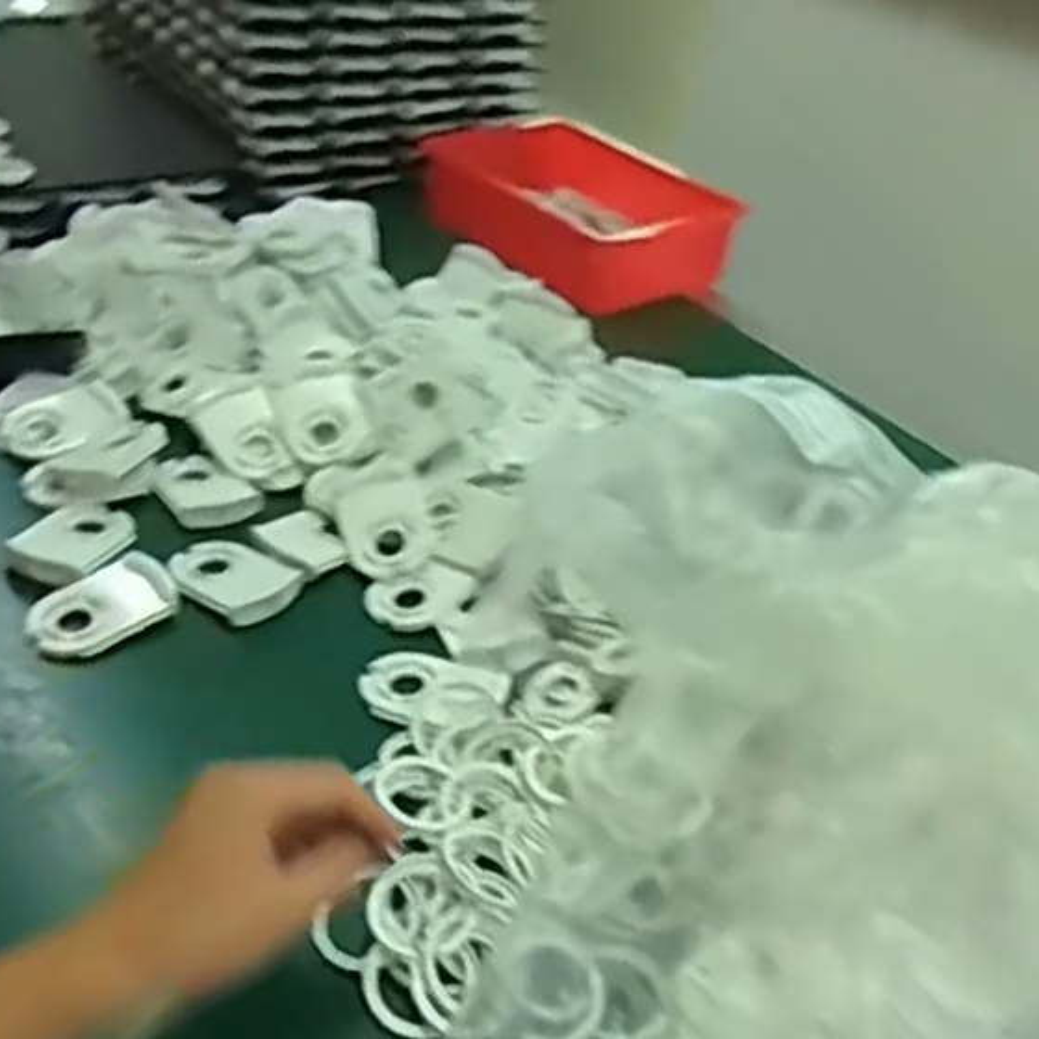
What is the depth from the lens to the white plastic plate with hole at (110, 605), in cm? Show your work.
Edge pixels: (32, 645), (170, 574)
Physical size parallel to the image plane ≈ 9.2 cm
Apparent size = √((170 - 32)² + (645 - 574)²) = 155 px
Focal length ≈ 1240 px
Distance = focal length × physical size / apparent size = 1240 × 9.2 / 155 = 73.6 cm
